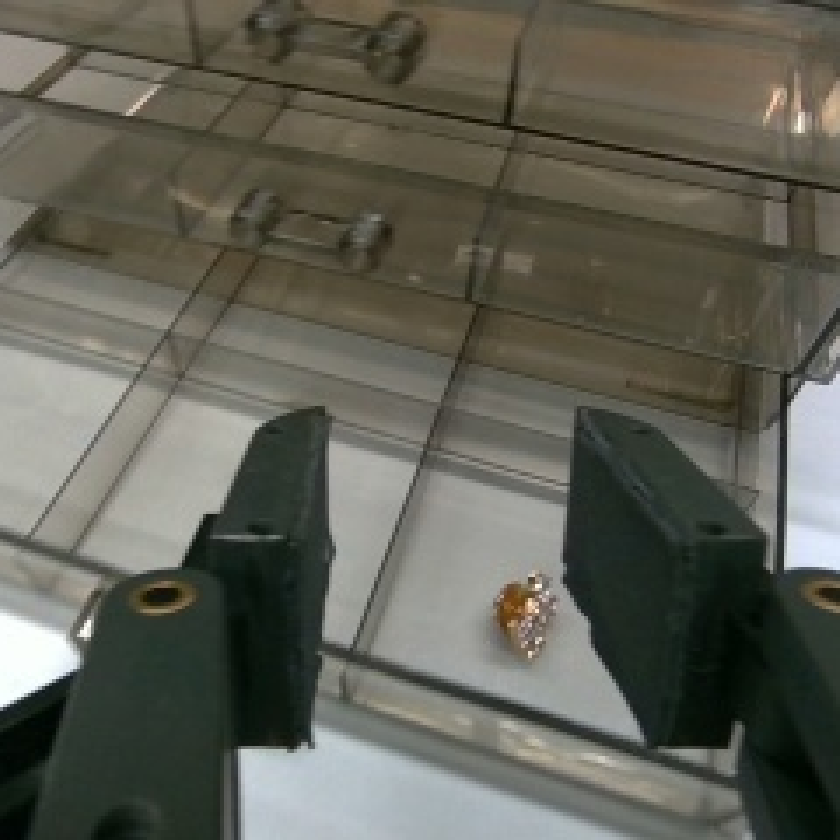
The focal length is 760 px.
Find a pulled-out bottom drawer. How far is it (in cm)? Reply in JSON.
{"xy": [43, 379], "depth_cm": 20.6}
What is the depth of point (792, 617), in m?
0.07
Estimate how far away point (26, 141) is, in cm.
17.7
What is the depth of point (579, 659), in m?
0.16
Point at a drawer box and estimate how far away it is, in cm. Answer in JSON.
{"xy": [698, 260], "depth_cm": 14.7}
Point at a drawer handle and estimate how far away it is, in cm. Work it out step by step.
Pixel: (267, 222)
Opposite edges: (232, 214), (386, 245)
Apparent size = √((386 - 232)² + (245 - 214)²) = 157 px
Real size ≈ 3.4 cm
Distance from the camera = focal length × real size / apparent size = 760 × 3.4 / 157 = 16.5 cm
